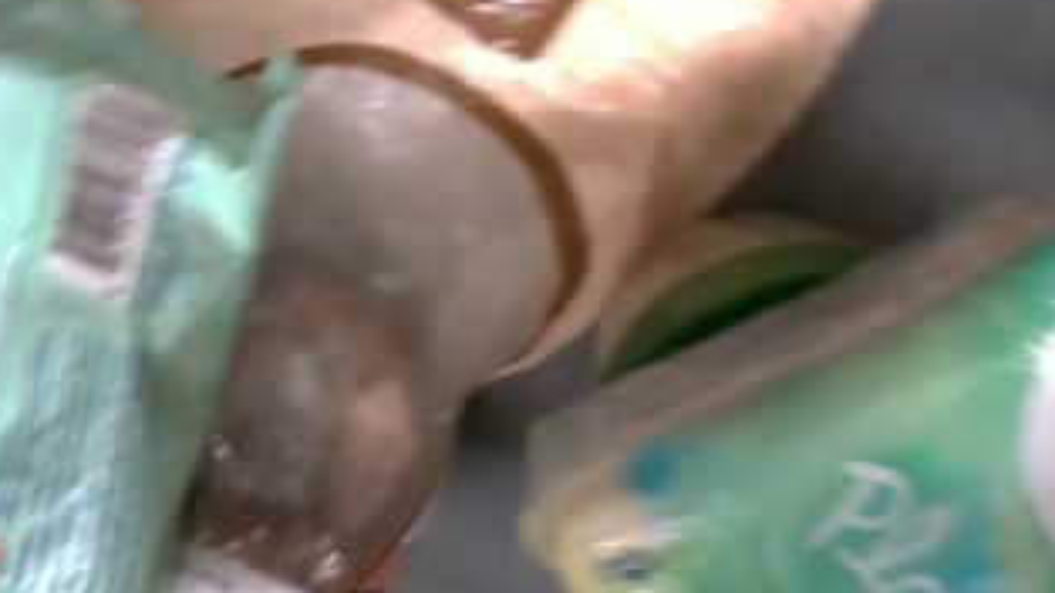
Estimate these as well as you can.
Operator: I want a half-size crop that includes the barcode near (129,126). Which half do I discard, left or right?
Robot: right
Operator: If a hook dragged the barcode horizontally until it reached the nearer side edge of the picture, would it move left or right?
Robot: left
